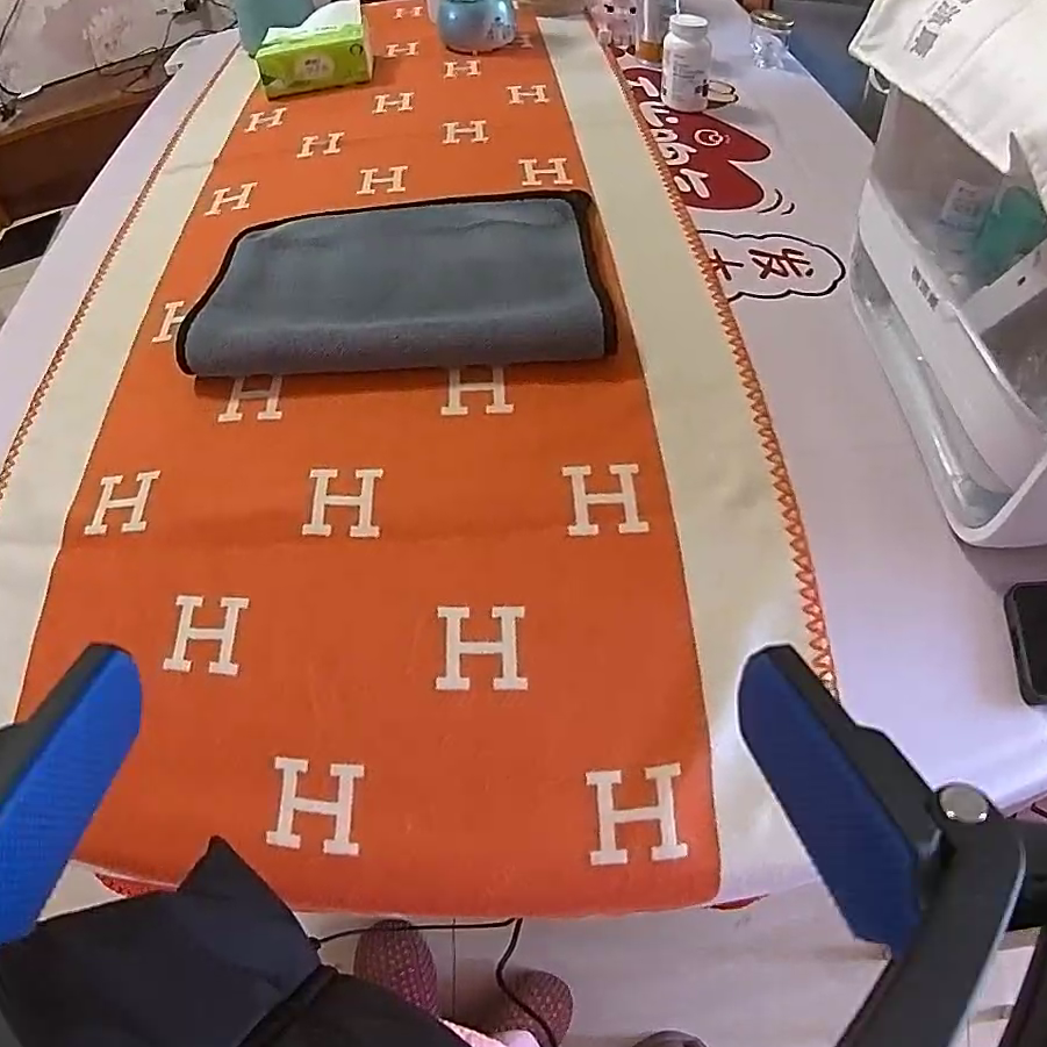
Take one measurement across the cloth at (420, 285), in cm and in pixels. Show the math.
True size: about 29.1 cm
Edges: (200, 299), (595, 274)
Size in the image = sqrt((595 - 200)^2 + (299 - 274)^2) = 396 px
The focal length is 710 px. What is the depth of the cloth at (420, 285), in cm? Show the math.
Distance = focal length * true size / size in the image = 710 * 29.1 / 396 = 52.2 cm
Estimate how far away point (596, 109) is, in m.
0.676
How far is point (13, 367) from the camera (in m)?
0.531
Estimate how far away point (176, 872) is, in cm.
28.5
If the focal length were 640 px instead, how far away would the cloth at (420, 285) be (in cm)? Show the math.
Distance = focal length * true size / size in the image = 640 * 29.1 / 396 = 47.0 cm
